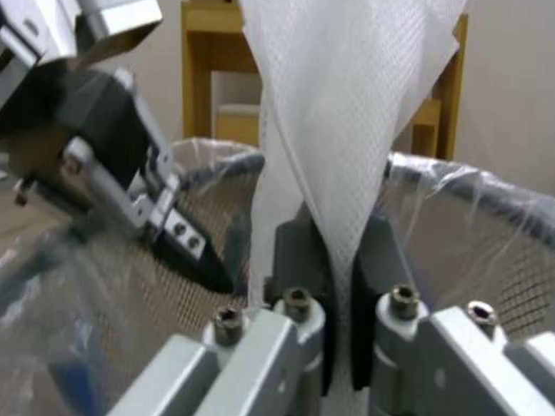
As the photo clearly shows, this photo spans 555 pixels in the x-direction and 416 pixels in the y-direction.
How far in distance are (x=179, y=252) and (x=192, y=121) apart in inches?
68.65

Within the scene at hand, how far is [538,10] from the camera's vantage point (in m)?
1.943

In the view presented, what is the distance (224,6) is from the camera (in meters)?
1.599

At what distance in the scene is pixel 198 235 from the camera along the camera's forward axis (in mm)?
206

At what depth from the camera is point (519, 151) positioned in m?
2.059

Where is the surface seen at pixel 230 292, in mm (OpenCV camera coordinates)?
(-30, 40, 223)

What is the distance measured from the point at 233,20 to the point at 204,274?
5.100 feet

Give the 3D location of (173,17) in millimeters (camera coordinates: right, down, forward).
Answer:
(-606, -842, 2093)

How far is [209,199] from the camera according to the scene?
0.219 m

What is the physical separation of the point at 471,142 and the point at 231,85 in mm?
1514

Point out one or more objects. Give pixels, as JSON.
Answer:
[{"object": "slipper", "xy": [347, 68]}]

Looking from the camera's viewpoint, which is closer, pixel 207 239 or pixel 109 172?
pixel 109 172

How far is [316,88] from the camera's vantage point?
117mm

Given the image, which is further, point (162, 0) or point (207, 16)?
point (162, 0)

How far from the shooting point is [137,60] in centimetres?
208.9

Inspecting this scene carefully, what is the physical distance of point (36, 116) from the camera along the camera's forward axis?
14.0cm

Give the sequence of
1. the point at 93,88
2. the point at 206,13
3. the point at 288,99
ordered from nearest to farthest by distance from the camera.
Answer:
the point at 288,99 < the point at 93,88 < the point at 206,13

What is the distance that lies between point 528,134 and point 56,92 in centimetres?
251.8
